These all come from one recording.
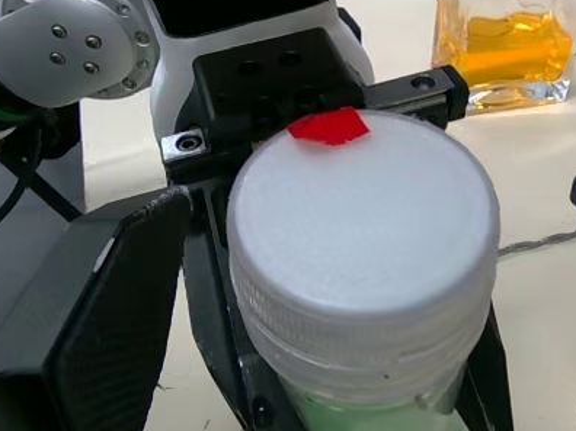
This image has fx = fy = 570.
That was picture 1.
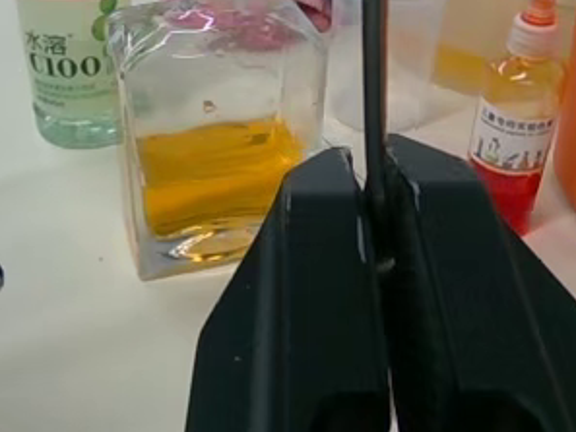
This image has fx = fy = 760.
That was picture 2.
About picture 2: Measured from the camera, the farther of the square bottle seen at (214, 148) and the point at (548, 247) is the point at (548, 247).
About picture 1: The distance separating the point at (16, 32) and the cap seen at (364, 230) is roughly 18.0 cm.
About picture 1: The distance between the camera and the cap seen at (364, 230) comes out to 8.6 cm.
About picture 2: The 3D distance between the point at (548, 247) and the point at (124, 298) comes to 21.9 cm.
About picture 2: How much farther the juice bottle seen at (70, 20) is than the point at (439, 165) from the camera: 31.3 cm.
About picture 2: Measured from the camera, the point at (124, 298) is 35.7 cm away.
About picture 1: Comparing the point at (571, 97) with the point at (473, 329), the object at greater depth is the point at (571, 97).
